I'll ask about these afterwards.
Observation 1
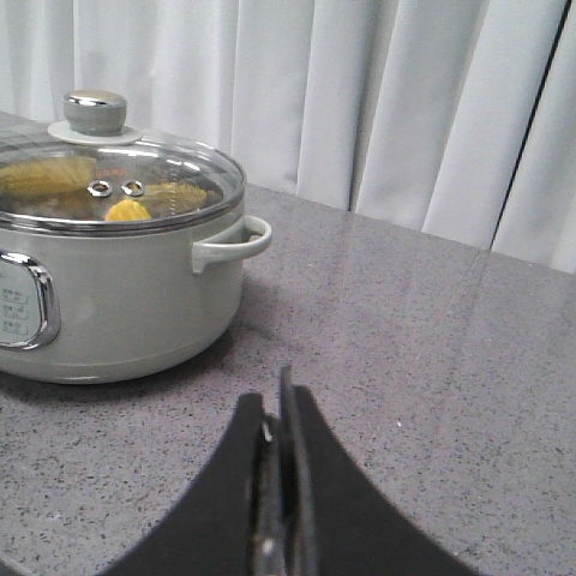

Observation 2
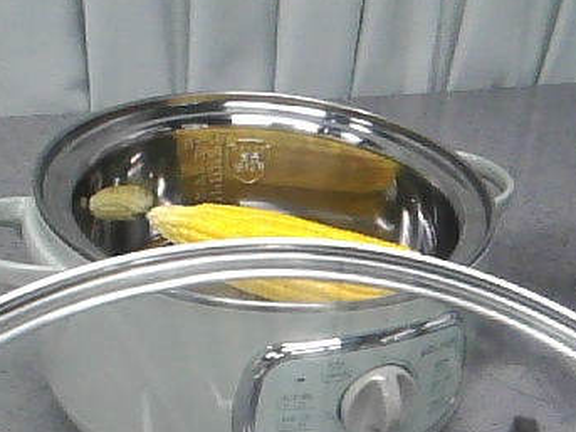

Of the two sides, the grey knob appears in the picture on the right.
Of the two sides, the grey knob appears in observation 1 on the left.
